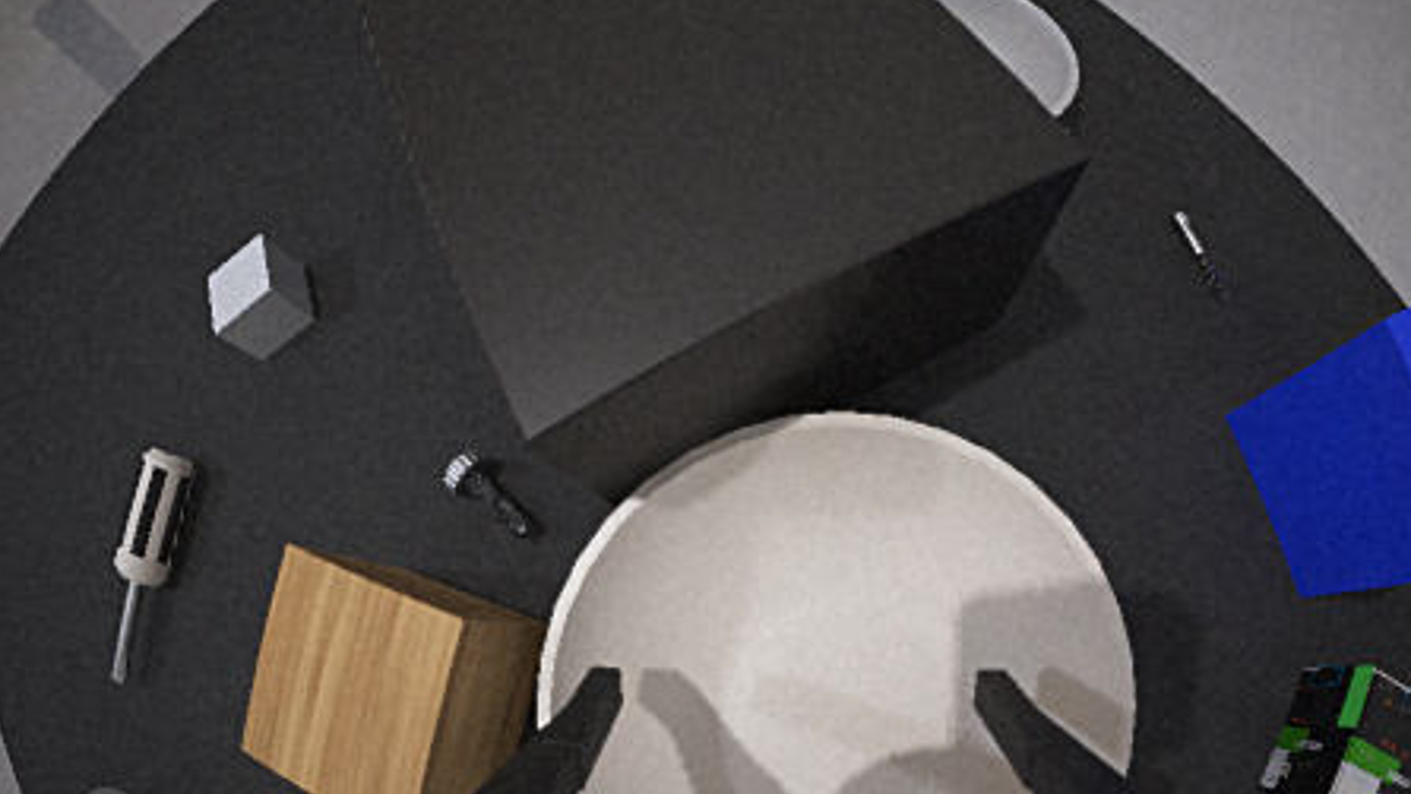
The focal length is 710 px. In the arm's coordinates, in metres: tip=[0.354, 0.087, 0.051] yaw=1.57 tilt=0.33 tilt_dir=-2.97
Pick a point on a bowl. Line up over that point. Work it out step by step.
Bowl: pixel (830, 665)
Spot straight below the gripper: (801, 682)
Gap right in the image ≈ 0.007 m
Gap up in the image ≈ 0.005 m
Image right, in the arm's axes = (cos(yaw), sin(yaw)) = (cos(1.57), sin(1.57)) = (0.001, 1.000)
Image up, in the arm's axes = (-sin(yaw), cos(yaw)) = (-1.000, 0.001)
Move = gap right × image right + gap up × image up = 0.007 × (0.001, 1.000) + 0.005 × (-1.000, 0.001) = (-0.005, 0.007) m
Goal = tip + move = (0.354, 0.087) + (-0.005, 0.007) = (0.349, 0.094) m
Distance to move = √((-0.005)² + 0.007²) = 0.009 m
Lined up to begin with (within 0.02 m)? 0.009 < 0.02, so yes
